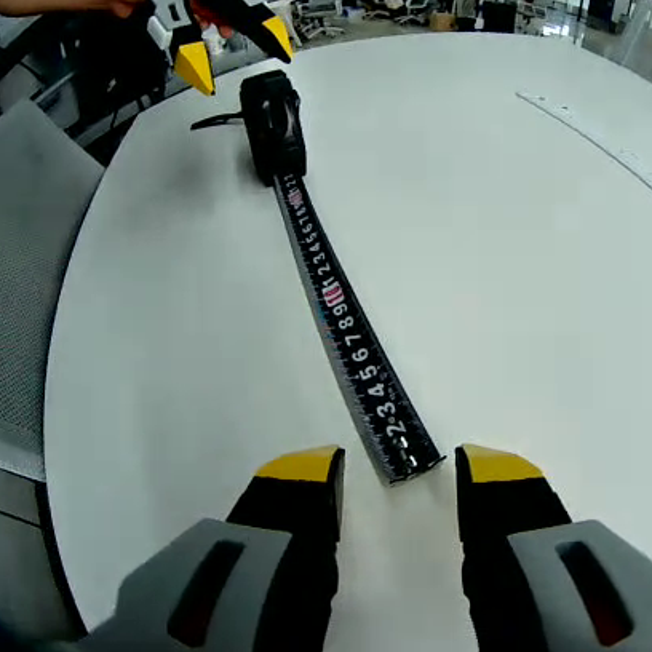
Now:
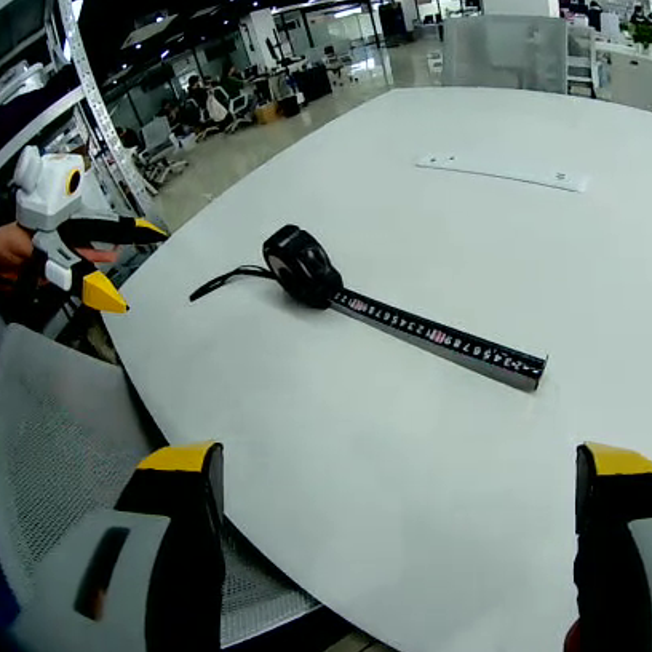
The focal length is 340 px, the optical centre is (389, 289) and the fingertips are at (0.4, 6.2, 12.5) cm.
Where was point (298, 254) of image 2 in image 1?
[272, 100]
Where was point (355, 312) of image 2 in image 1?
[286, 204]
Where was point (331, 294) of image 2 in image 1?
[282, 172]
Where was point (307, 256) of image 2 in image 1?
[281, 108]
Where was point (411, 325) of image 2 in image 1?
[320, 257]
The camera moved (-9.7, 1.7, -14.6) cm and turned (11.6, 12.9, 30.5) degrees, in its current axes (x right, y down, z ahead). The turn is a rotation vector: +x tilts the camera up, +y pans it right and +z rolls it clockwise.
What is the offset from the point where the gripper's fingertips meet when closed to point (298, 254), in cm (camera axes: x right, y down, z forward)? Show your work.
In image 1: (272, 100)
Lens distortion: too large to triangulate
Estimated depth ≈ 34.8 cm
Right of the camera ≈ -9.7 cm
Down from the camera ≈ -3.7 cm
Offset = (right, down, depth) - fingertips = (-9.7, -3.7, 34.8) - (0.4, 6.2, 12.5) = (-10.1, -9.9, 22.3) cm
Between the fingers? no
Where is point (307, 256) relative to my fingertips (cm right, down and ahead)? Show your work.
In image 1: (281, 108)
Lens distortion: too large to triangulate
Estimated depth ≈ 35.2 cm
Right of the camera ≈ -8.7 cm
Down from the camera ≈ -3.5 cm
Offset = (right, down, depth) - fingertips = (-8.7, -3.5, 35.2) - (0.4, 6.2, 12.5) = (-9.1, -9.7, 22.7) cm
Between the fingers? no
